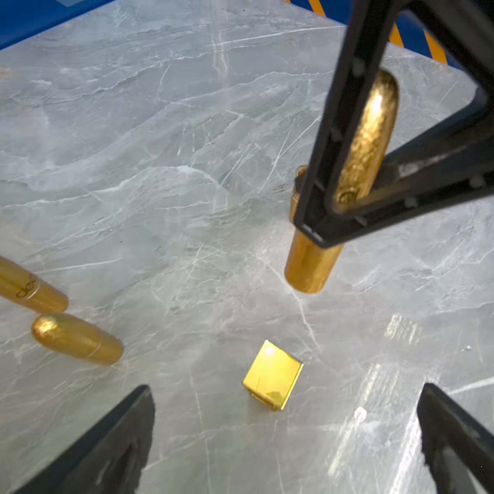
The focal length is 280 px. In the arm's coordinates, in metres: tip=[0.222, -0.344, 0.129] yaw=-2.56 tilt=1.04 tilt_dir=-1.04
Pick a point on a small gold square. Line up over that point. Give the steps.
Small gold square: at (273, 374)
Going straight down, the gripper lands at: (281, 407)
Gap right in the image ≈ -0.005 m
Gap up in the image ≈ 0.013 m
Image right, in the arm's axes = (cos(yaw), sin(yaw)) = (cos(-2.56), sin(-2.56)) = (-0.836, -0.549)
Image up, in the arm's axes = (-sin(yaw), cos(yaw)) = (0.549, -0.836)
Move = gap right × image right + gap up × image up = -0.005 × (-0.836, -0.549) + 0.013 × (0.549, -0.836) = (0.011, -0.008) m
New position = tip + move = (0.222, -0.344) + (0.011, -0.008) = (0.233, -0.352) m
Length of the move = √(0.011² + (-0.008)²) = 0.014 m
Lined up before moving (within 0.02 m)? 0.014 < 0.02, so yes
